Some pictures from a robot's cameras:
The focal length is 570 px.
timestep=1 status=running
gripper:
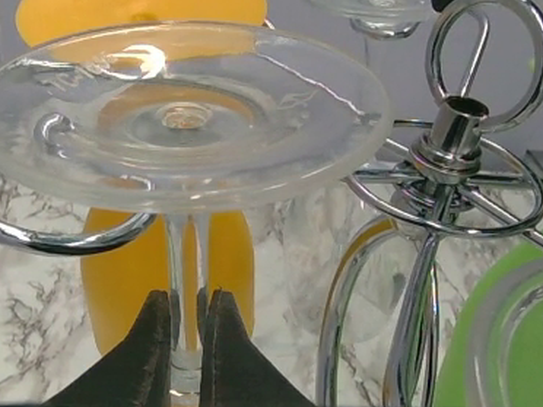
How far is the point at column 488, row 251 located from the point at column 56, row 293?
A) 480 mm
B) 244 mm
A

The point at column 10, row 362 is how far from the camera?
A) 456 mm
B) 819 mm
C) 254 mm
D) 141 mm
A

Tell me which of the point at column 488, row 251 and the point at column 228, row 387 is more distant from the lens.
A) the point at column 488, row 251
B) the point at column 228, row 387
A

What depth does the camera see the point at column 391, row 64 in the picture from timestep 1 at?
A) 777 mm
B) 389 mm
A

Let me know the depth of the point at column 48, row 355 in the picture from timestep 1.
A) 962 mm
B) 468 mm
B

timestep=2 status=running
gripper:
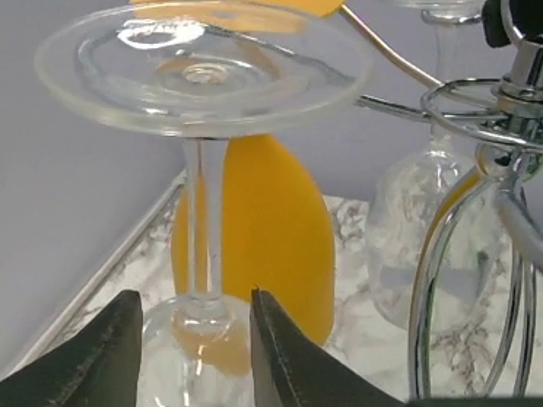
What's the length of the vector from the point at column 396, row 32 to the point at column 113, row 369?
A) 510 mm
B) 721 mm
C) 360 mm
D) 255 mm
B

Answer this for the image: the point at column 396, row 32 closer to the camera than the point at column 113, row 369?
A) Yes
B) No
B

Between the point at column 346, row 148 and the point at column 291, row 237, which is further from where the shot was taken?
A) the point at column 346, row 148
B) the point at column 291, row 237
A

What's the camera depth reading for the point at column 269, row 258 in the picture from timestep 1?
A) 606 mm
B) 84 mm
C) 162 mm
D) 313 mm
A

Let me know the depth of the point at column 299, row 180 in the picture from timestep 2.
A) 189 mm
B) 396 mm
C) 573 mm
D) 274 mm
D

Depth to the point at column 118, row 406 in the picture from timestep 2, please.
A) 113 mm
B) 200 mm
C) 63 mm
A

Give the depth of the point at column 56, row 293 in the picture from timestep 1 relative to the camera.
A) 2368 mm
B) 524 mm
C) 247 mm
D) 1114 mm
B

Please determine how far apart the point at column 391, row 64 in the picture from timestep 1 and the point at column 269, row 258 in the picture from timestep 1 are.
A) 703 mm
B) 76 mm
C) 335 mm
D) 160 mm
C

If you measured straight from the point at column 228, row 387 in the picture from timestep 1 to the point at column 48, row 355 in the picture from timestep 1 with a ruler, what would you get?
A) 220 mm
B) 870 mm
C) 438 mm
C

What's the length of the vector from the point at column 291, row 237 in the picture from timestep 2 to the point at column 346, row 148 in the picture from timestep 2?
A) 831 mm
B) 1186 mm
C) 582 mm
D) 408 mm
C

